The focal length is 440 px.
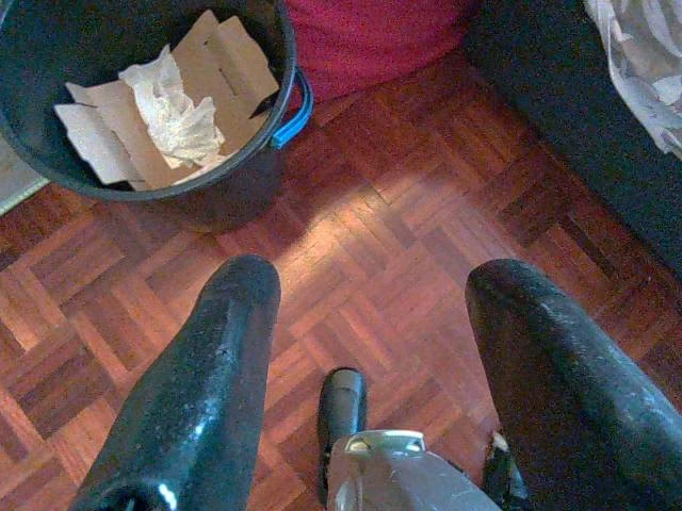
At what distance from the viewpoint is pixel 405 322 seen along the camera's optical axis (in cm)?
66.3

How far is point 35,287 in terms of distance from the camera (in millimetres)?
668

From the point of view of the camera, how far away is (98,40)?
0.509 meters

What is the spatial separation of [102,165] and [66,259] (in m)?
0.265

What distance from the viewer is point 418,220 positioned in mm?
689

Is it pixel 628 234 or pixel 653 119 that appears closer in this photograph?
pixel 653 119

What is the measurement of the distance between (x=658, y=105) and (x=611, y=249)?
0.863 feet

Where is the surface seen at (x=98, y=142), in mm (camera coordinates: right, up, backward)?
(-284, 133, -497)

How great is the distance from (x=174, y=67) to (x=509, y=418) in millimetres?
612

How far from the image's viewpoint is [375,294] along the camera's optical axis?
0.670 m

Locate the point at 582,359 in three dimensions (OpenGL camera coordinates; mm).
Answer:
(35, -15, -63)

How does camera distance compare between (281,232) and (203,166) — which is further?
(281,232)

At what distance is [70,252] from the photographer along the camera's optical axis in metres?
0.673

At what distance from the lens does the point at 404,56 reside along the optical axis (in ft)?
2.242

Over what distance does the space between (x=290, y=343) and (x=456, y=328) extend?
10.05 inches

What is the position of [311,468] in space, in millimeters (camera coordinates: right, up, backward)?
(-47, -315, -638)

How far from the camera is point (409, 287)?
2.203ft

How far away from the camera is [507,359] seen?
0.084m

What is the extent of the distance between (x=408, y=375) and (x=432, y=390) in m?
0.041

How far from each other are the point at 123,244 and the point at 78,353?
6.90 inches

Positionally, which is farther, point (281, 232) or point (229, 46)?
point (281, 232)
